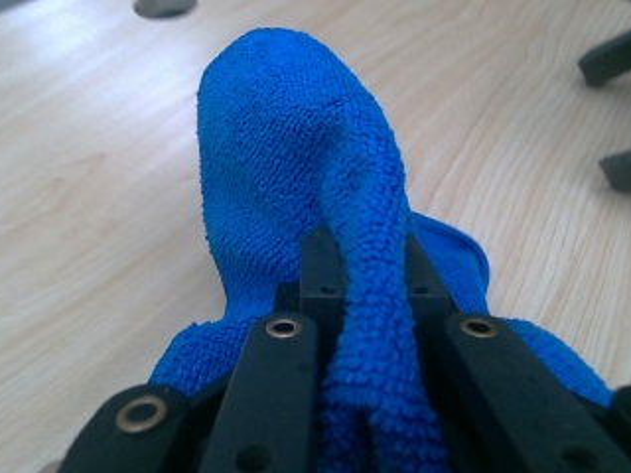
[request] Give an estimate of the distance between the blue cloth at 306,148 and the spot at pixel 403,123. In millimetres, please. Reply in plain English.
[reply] Going straight from the blue cloth at 306,148 to the spot at pixel 403,123 covers 170 mm.
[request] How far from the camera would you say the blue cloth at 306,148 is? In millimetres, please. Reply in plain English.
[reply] The blue cloth at 306,148 appears at a camera distance of 106 mm.
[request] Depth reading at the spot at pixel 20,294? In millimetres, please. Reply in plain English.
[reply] In this image, the depth of the spot at pixel 20,294 is roughly 186 mm.
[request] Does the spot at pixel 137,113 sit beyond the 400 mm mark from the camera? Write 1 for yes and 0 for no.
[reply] 0
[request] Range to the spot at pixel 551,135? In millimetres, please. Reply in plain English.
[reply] In camera coordinates, the spot at pixel 551,135 has a depth of 259 mm.
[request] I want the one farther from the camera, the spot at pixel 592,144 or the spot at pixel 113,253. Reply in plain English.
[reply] Of the spot at pixel 592,144 and the spot at pixel 113,253, the camera is farther from the spot at pixel 592,144.
